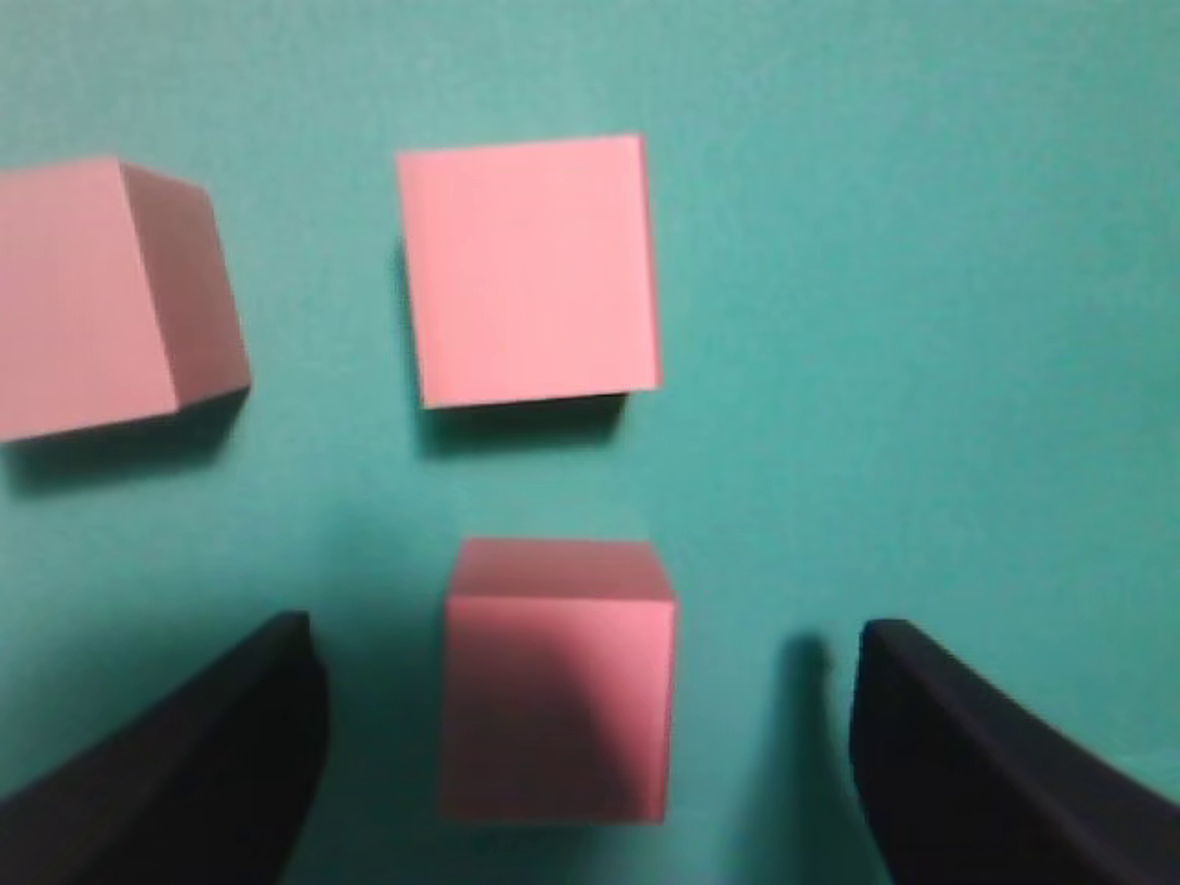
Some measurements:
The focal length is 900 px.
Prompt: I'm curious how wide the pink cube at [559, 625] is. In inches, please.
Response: The real-world width of the pink cube at [559, 625] is close to 1.1 inches.

